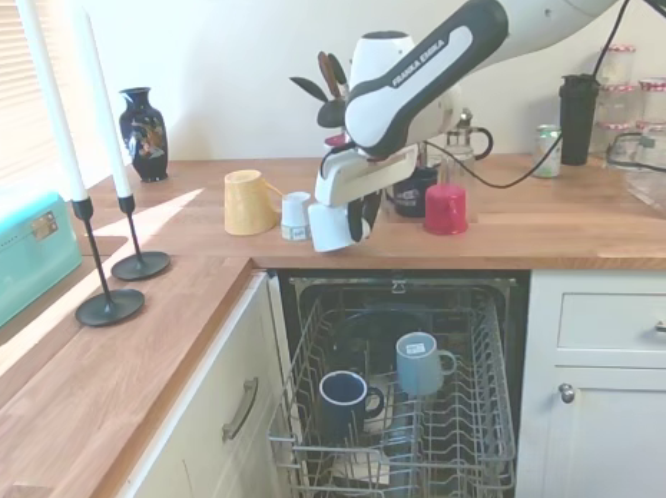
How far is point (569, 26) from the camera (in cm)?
59.2
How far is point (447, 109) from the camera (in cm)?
75.9
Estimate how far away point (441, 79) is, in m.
0.637
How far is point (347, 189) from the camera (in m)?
0.880
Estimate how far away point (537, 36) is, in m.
0.599
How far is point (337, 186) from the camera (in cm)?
86.0
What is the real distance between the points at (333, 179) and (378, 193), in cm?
13.1
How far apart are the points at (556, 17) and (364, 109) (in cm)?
24.0
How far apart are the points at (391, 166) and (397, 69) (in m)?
0.277
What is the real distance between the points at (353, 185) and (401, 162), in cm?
11.1
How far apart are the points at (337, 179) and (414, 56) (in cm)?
25.4
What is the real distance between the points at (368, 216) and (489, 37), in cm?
43.3
